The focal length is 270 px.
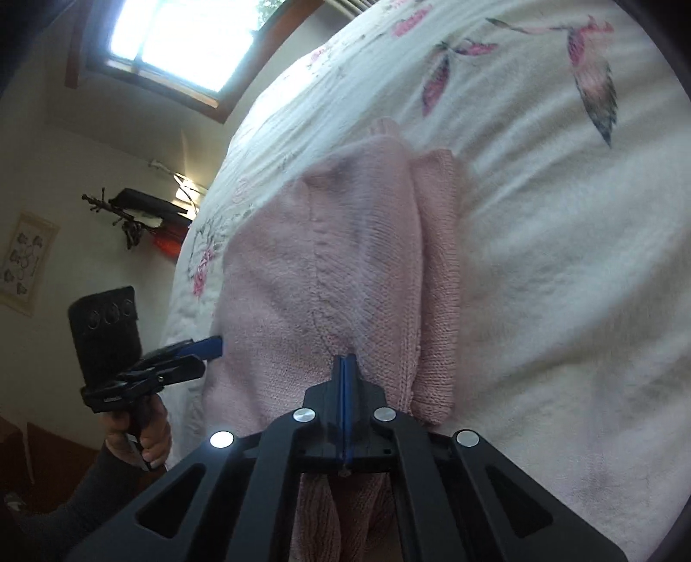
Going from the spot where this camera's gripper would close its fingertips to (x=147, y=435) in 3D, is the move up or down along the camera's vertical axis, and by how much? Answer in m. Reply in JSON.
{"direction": "down", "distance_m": 0.112}

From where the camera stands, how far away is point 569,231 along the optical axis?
7.6 centimetres

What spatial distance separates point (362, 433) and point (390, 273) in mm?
67

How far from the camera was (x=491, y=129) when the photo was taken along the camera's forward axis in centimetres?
11.0

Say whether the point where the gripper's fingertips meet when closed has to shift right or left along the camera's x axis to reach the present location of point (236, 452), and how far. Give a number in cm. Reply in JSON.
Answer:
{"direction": "left", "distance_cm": 3.4}

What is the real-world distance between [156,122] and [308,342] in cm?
279.3

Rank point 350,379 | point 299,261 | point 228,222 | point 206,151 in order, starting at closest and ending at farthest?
1. point 350,379
2. point 299,261
3. point 228,222
4. point 206,151

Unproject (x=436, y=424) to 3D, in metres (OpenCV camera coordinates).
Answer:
(0.039, 0.055, 0.099)

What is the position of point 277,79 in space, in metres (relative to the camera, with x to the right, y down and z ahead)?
(-0.292, -0.916, 0.824)

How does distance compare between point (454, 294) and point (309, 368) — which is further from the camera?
point (309, 368)

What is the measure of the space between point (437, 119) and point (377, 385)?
6.64 inches

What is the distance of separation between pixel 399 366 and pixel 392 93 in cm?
22.6

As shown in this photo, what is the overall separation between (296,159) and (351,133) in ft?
0.443

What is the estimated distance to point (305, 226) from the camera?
0.162 meters

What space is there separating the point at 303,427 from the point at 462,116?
0.598ft

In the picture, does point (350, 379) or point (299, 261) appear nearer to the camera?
point (350, 379)

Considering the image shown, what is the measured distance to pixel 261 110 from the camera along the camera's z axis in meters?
0.768

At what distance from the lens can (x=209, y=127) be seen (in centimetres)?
178.8

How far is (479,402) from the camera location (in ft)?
0.291

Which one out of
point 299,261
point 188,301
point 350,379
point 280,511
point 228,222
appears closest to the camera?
point 280,511

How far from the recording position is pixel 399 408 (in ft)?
0.324

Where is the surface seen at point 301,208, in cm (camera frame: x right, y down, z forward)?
(-3.0, -5.8, 17.0)

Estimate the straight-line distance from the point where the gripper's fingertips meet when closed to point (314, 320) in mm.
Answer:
30

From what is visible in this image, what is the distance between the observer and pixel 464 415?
3.62 inches

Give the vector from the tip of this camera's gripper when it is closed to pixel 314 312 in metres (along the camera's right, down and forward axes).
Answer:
(-0.018, -0.027, 0.010)

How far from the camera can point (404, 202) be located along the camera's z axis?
0.124 meters

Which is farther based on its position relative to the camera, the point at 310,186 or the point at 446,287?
the point at 310,186
